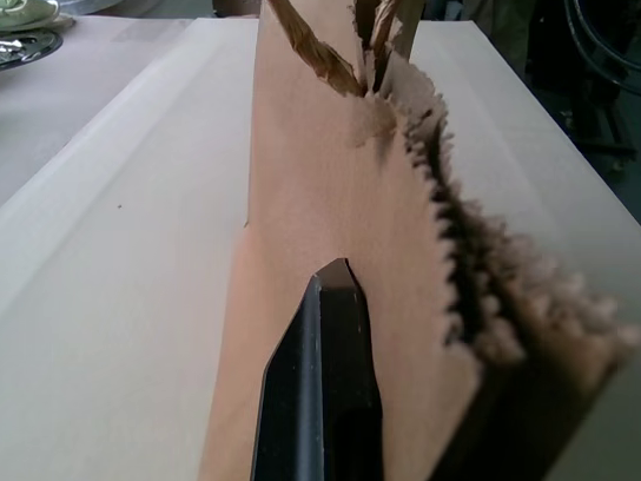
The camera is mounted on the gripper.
Q1. What's the additional depth of the spot at column 207, row 46 compared with the spot at column 145, row 278? Use m. Leave out the unit.
A1. 0.297

Q2. What's the additional depth of the spot at column 117, row 258 compared with the spot at column 71, row 330? Use m. Leave out the unit.
A2. 0.035

Q3. What's the additional depth of the spot at column 609, row 232 compared with the spot at column 263, row 446? Use m. Leave out the unit.
A3. 0.178

